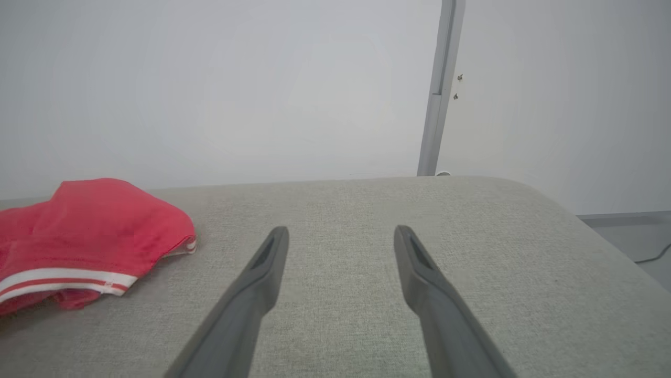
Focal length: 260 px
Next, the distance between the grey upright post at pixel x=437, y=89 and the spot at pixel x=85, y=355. I get 0.639 meters.
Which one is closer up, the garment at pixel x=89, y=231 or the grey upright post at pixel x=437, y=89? The closer one is the garment.
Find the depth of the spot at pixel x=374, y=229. 0.290 meters from the camera.
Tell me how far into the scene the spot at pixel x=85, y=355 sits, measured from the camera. Somewhere near 0.181 meters.
